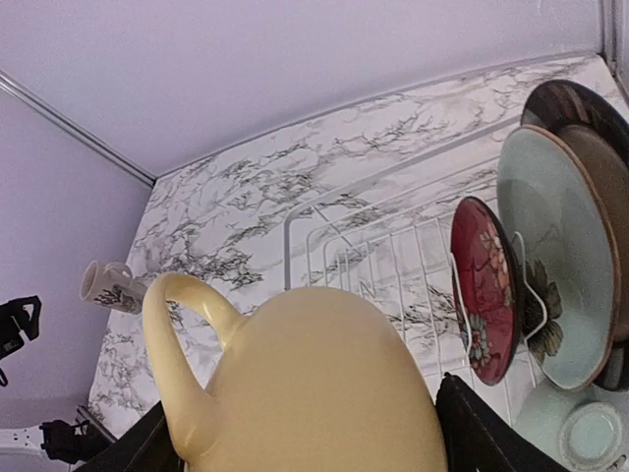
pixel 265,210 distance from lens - 58.5 cm
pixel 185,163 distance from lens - 88.5 cm
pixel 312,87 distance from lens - 58.4 cm
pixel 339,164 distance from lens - 53.0 cm
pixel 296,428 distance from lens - 6.1 cm
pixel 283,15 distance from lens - 45.4 cm
